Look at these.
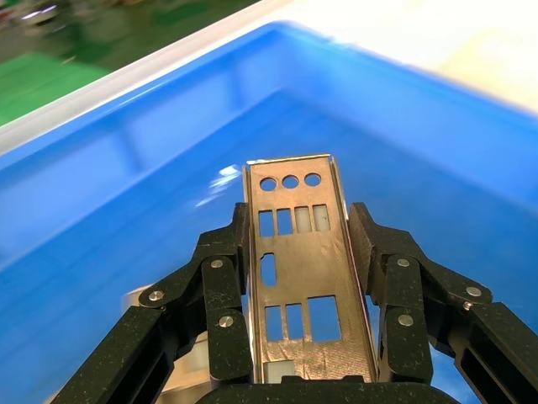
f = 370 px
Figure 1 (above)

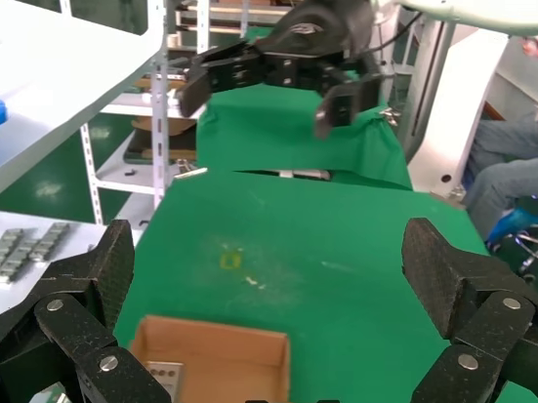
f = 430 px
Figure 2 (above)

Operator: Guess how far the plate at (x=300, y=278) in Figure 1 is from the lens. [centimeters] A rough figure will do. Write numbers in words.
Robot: Fifteen centimetres.
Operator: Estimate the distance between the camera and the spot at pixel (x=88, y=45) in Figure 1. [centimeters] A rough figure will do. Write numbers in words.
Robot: Two hundred thirty-one centimetres.
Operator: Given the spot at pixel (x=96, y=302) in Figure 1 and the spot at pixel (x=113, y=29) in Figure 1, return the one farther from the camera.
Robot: The spot at pixel (x=113, y=29) in Figure 1.
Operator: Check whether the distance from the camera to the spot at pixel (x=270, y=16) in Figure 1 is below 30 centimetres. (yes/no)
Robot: No.
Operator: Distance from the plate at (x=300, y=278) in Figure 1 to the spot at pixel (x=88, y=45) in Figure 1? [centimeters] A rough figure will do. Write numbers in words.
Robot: Two hundred sixty-five centimetres.
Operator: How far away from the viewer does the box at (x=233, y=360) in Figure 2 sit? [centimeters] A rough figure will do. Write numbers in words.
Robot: Fifty-two centimetres.
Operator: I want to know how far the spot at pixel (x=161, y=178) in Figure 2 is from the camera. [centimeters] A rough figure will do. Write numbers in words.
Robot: Eighty-six centimetres.
